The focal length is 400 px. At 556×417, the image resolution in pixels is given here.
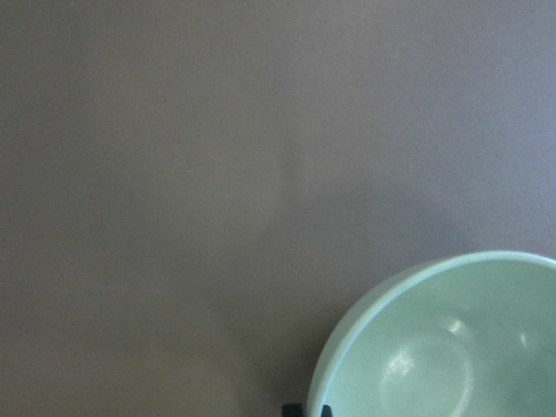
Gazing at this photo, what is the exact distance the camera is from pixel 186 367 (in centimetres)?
17.7

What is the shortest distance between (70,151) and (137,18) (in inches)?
2.61

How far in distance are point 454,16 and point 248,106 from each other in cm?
11.6

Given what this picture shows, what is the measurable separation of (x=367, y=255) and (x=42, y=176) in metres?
0.148

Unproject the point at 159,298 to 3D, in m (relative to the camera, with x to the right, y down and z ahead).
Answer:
(-0.052, 0.038, 0.177)

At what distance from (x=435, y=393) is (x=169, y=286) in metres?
0.132

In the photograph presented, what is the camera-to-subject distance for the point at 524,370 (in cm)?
18.3

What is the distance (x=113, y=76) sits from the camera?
177 millimetres

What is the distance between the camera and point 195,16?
0.184 meters

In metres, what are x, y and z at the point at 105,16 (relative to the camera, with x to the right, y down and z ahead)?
(-0.076, -0.086, 0.178)

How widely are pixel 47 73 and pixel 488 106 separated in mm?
209

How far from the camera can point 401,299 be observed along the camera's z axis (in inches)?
6.96

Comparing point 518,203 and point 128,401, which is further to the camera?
point 518,203

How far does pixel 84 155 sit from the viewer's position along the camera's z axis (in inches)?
6.86

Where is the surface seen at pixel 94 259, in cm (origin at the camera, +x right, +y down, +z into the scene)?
(-7.9, 2.1, 17.3)

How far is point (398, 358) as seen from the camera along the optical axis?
185 mm

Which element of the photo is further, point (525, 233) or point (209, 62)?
point (525, 233)

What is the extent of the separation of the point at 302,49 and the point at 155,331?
14.5 centimetres

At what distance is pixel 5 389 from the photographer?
16.6 centimetres

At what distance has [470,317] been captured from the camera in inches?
7.12

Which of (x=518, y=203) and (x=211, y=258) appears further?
(x=518, y=203)
